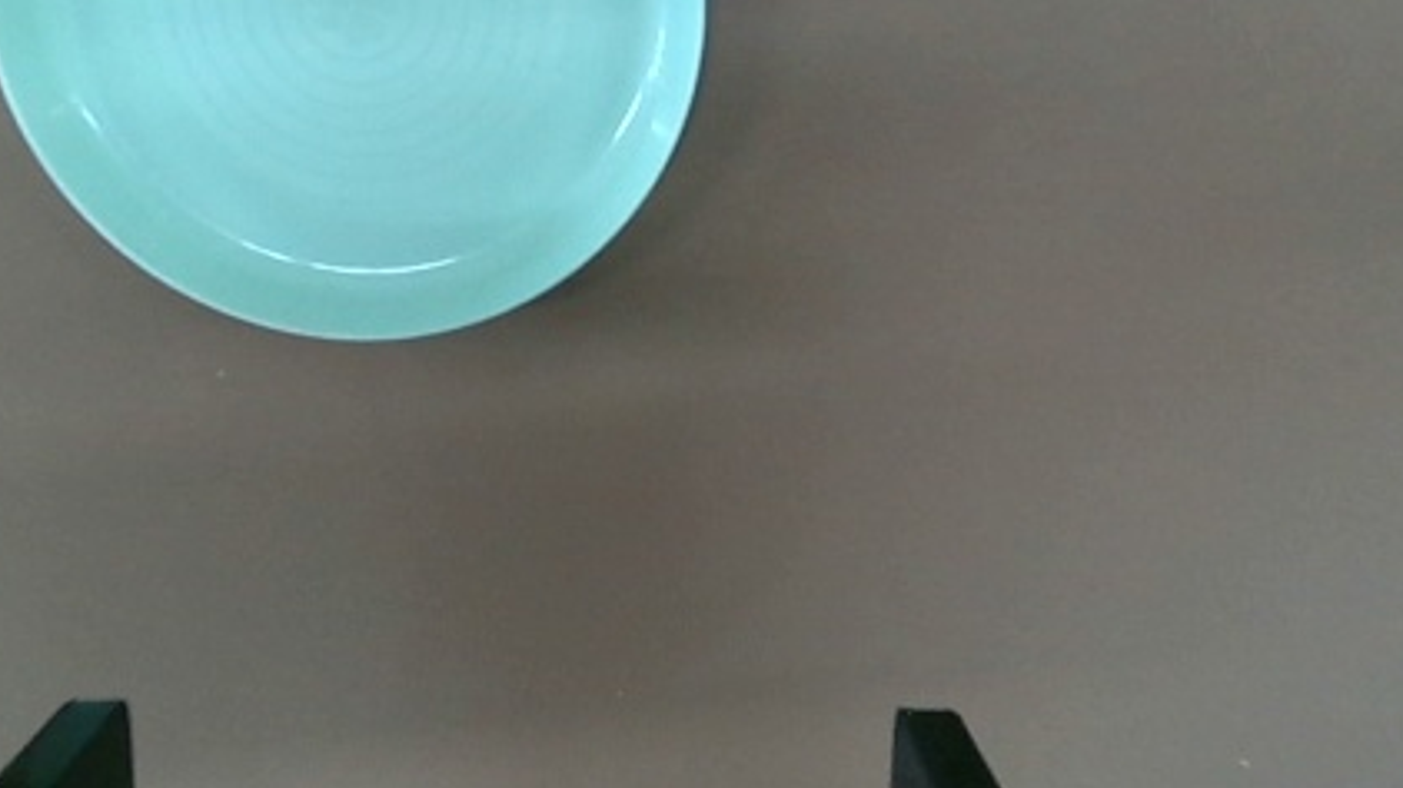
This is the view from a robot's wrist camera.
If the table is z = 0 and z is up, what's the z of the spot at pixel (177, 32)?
0.0 inches
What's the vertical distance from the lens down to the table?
13.7 inches
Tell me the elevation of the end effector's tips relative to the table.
8.7 inches
